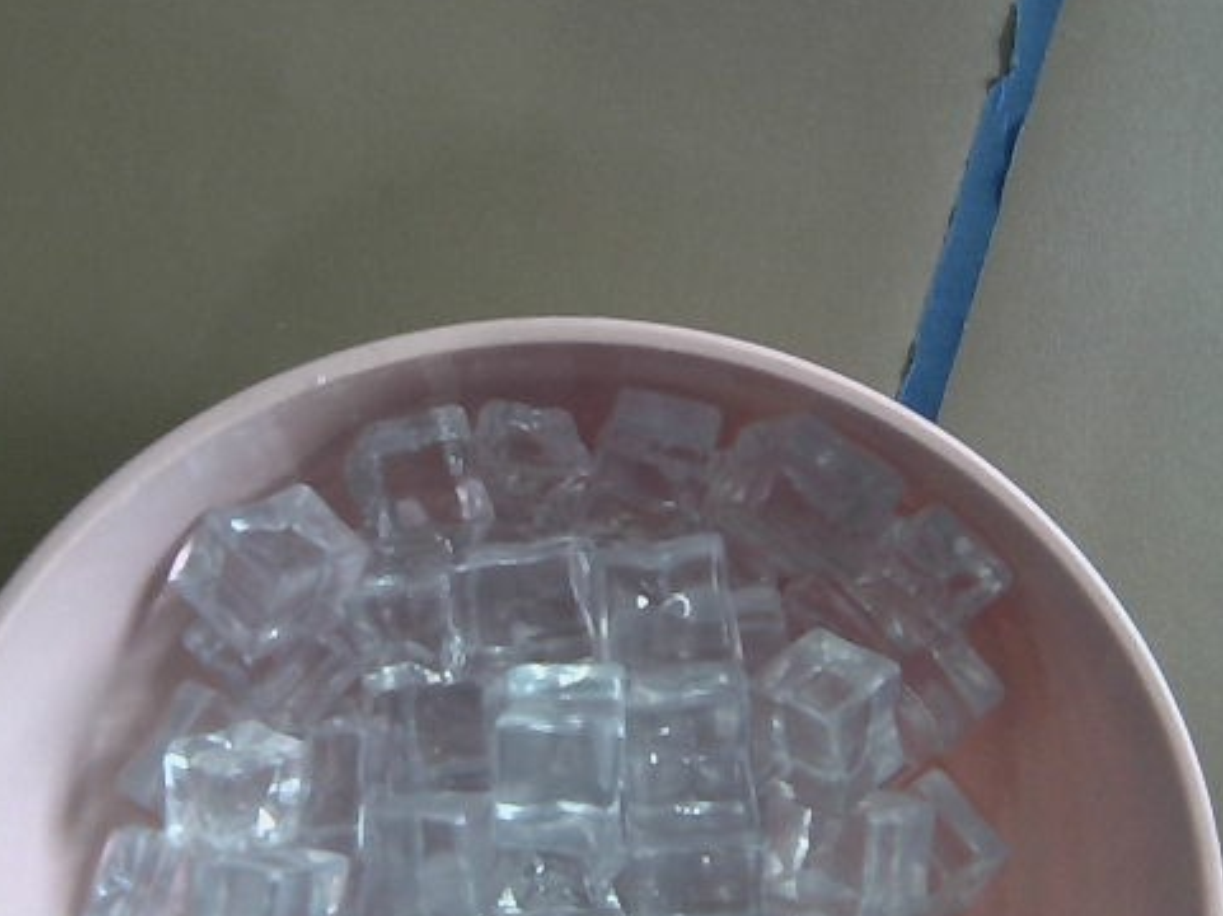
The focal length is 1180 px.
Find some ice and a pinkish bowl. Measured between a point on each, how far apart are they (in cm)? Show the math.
Ice: pixel (265, 571), depth ≈ 20.5 cm
Pinkish bowl: pixel (1107, 909), depth ≈ 20.2 cm
Offset in the image plane ≈ 15.7 cm
Depth offset = 20.5 − 20.2 = 0.3 cm
Total distance = √(offset in the image plane² + depth offset²) = √(15.7² + 0.3²) = 15.7 cm
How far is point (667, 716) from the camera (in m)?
0.209
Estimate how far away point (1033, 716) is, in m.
0.216
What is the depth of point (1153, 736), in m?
0.176
